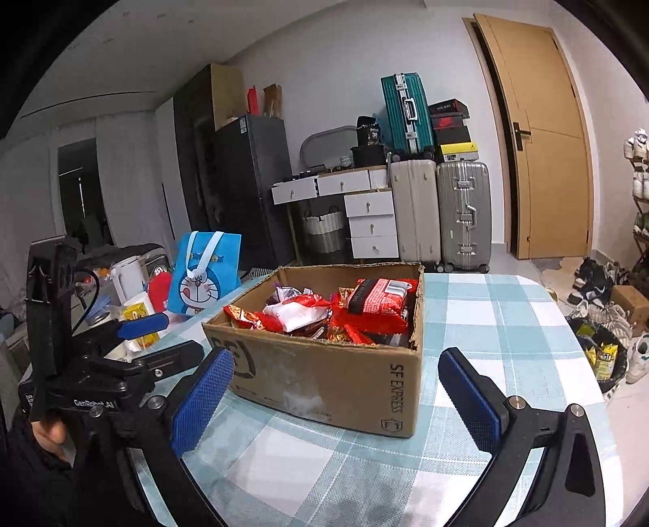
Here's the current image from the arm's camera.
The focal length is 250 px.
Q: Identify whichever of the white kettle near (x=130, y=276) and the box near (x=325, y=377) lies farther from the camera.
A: The white kettle.
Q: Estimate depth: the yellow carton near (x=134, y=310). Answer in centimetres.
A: 52 cm.
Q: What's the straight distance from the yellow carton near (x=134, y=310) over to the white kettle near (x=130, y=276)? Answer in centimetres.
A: 51 cm.
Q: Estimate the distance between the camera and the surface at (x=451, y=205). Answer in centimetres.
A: 162 cm.
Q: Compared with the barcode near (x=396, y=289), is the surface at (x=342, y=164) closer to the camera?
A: No.
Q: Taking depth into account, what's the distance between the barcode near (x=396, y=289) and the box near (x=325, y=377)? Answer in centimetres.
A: 11 cm.
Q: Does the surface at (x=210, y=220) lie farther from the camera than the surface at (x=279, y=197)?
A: Yes.
